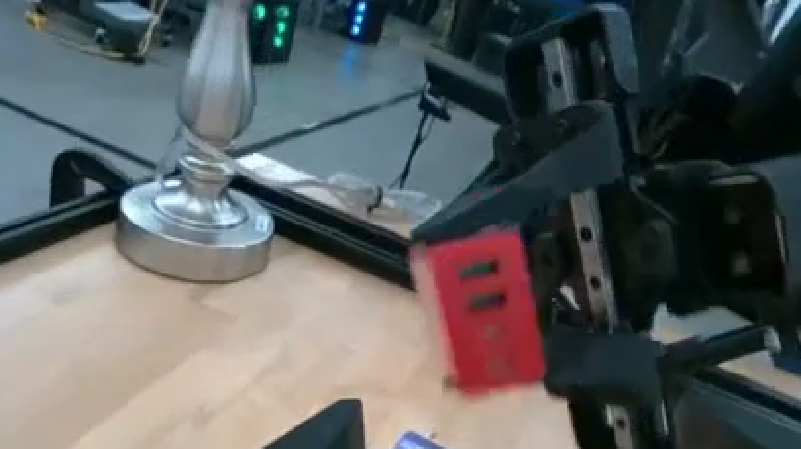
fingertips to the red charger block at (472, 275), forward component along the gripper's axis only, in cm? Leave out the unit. 8.1
